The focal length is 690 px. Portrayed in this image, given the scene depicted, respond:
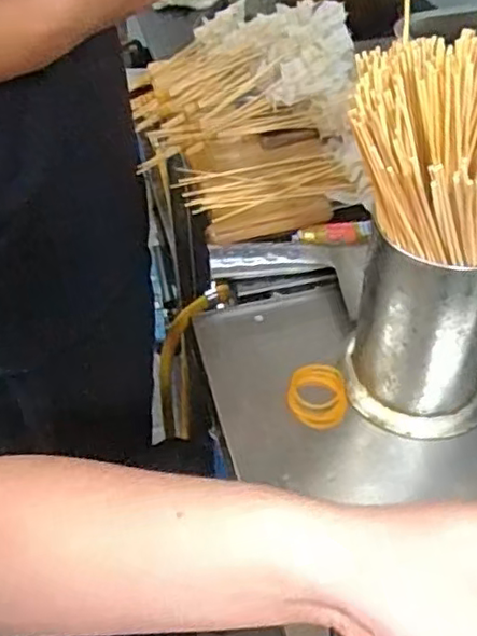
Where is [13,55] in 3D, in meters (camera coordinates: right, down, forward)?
(-0.141, -0.164, 0.415)

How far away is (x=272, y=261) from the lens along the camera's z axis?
60.7 centimetres

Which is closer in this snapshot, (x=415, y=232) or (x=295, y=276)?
(x=415, y=232)

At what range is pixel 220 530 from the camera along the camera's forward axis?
1.039ft

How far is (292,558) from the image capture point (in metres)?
0.290

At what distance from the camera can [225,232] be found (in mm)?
618

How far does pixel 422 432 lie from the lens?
0.515 metres

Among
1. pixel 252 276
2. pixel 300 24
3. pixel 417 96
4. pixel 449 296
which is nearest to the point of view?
pixel 417 96

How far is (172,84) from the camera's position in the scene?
2.570ft

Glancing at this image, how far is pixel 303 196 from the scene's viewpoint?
0.644 metres

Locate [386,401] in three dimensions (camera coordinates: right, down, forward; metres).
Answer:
(0.110, 0.061, 0.519)

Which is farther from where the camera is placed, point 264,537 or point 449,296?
point 449,296

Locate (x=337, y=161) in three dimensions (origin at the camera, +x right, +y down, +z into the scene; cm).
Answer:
(9.8, -15.5, 66.9)

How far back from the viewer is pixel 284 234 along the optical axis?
0.630m

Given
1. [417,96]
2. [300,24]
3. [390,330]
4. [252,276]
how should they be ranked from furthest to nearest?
[300,24] > [252,276] > [390,330] > [417,96]

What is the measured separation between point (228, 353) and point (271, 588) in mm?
278

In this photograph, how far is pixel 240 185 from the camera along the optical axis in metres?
0.662

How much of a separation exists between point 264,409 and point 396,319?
132mm

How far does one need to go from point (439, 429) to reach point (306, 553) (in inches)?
10.17

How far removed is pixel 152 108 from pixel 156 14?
510mm

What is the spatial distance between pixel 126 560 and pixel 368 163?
0.773ft

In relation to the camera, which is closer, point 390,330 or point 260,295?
point 390,330

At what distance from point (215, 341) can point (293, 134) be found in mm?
270
